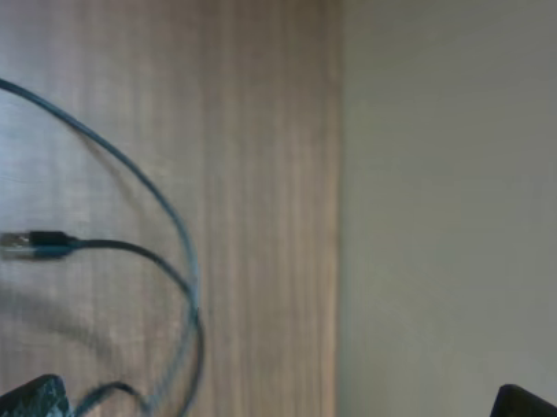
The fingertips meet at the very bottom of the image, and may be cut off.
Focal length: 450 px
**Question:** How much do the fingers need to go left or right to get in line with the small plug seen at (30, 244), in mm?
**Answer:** Something like 130 mm left.

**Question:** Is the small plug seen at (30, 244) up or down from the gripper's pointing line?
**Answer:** Move the gripper down.

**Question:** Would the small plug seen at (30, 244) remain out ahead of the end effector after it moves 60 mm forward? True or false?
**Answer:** true

